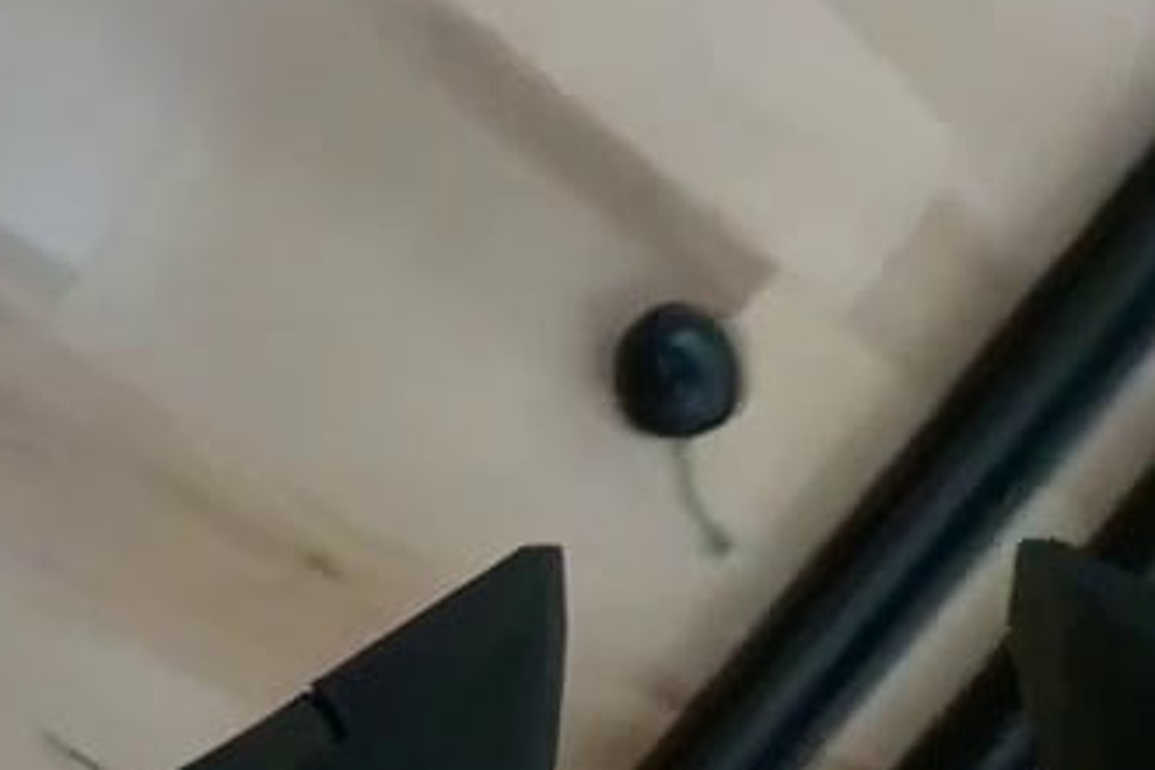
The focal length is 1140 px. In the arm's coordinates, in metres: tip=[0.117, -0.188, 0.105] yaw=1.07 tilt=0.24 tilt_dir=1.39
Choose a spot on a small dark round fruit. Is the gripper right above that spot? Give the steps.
Small dark round fruit: at (680, 369)
Where the gripper would land: (634, 354)
Error right in the image ≈ 0.008 m
Error up in the image ≈ -0.002 m
Image right, in the arm's axes = (cos(yaw), sin(yaw)) = (cos(1.07), sin(1.07)) = (0.480, 0.877)
Image up, in the arm's axes = (-sin(yaw), cos(yaw)) = (-0.877, 0.480)
Move = error right × image right + error up × image up = 0.008 × (0.480, 0.877) + (-0.002) × (-0.877, 0.480) = (0.006, 0.006) m
Target = tip + move = (0.117, -0.188) + (0.006, 0.006) = (0.123, -0.182) m
Distance to move = √(0.006² + 0.006²) = 0.008 m
Lined up (within 0.02 m)? 0.008 < 0.02, so yes
